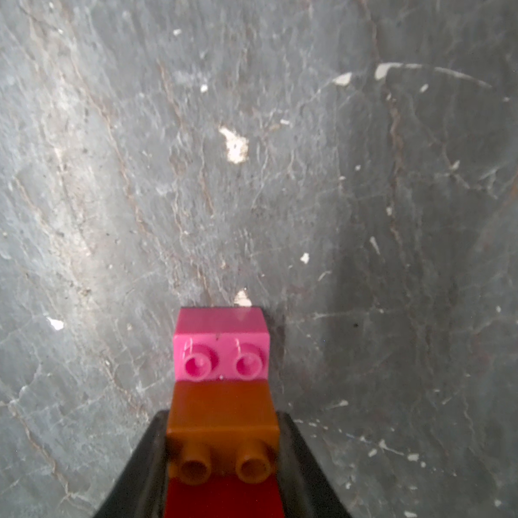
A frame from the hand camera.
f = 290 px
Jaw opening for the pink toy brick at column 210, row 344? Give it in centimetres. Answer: 3.1 cm or so.
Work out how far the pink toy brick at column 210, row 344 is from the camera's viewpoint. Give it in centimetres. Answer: It's about 9.4 cm away.
